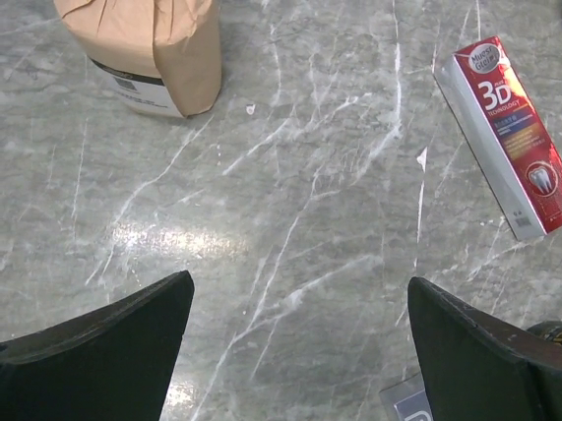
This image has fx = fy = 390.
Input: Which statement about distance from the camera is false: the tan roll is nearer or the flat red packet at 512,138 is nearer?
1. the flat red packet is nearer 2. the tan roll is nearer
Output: 1
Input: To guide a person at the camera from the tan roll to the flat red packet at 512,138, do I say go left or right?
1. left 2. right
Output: 2
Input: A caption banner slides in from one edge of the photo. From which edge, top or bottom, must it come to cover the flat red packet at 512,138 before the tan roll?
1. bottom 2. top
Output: 1
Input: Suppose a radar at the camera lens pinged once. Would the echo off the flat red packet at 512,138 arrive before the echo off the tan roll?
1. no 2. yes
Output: 1
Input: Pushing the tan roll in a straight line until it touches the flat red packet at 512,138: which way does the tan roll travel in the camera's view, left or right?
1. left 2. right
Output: 2
